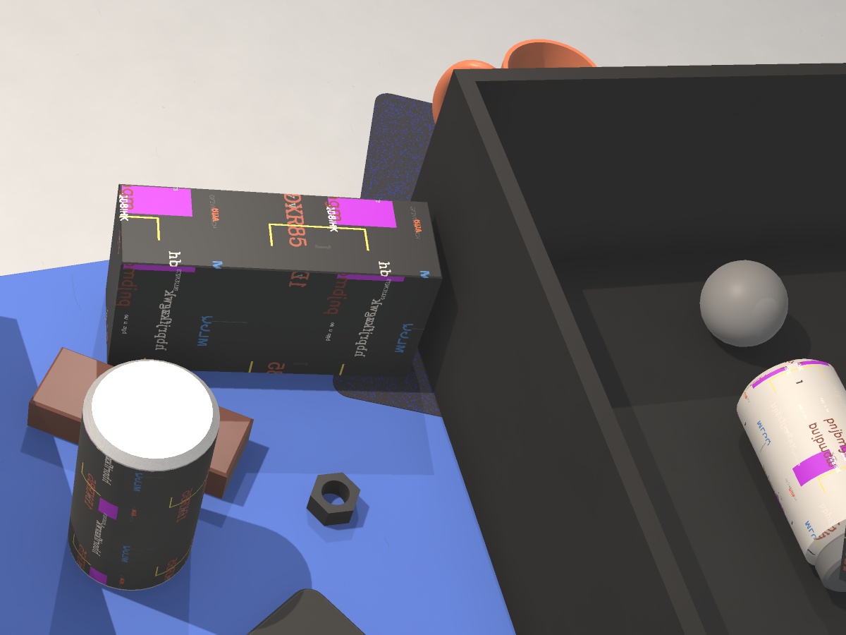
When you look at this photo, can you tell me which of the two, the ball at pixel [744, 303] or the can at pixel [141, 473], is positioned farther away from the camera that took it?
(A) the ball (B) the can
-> (A)
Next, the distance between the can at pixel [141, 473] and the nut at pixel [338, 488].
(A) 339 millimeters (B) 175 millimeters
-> (B)
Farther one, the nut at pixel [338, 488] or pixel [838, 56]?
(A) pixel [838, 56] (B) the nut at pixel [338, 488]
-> (A)
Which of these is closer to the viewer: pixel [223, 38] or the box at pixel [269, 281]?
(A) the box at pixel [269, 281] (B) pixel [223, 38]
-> (A)
